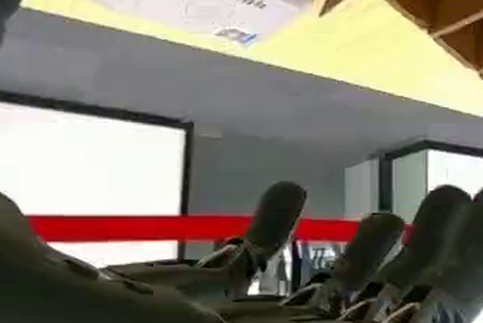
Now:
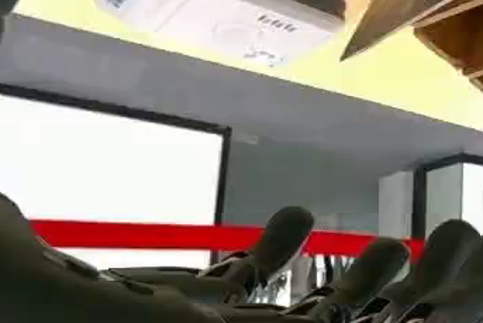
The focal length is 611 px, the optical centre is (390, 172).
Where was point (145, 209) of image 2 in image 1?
[108, 207]
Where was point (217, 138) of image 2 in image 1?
[180, 133]
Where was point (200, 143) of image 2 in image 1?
[163, 139]
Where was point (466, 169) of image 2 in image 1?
[430, 156]
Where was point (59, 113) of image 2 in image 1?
[14, 112]
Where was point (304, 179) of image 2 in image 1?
[270, 172]
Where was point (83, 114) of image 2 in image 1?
[40, 112]
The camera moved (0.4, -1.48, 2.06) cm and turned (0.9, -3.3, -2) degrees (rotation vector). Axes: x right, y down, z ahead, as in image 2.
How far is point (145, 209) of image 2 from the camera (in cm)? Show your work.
Match in image 1: (108, 207)
Lens distortion: small
Without the rotation = (108, 207) rotated by (-0.9, 3.3, 2) degrees = (148, 207)
Disparity in x = 148 - 145 = 3 px, too small to triangulate
Estimated depth: about 330.7 cm
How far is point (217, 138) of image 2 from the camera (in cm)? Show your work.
Match in image 1: (180, 133)
Lens distortion: small
Without the rotation = (180, 133) rotated by (-0.9, 3.3, 2) degrees = (220, 137)
Disparity in x = 220 - 217 = 3 px, too small to triangulate
Estimated depth: about 356.0 cm
